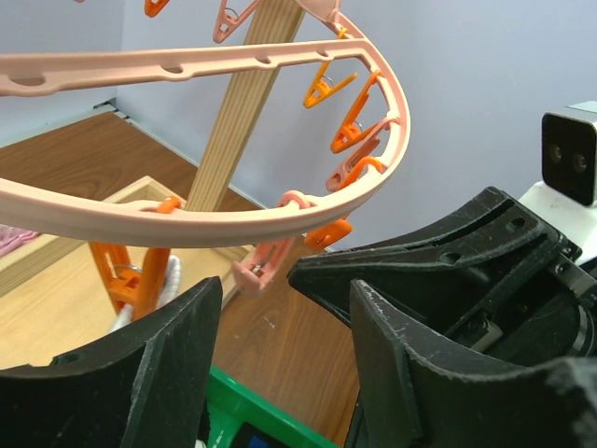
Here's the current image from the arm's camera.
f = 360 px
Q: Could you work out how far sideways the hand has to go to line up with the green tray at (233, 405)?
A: Should be 7.8 cm to the left.
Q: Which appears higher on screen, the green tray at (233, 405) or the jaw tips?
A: The jaw tips are higher in the photo.
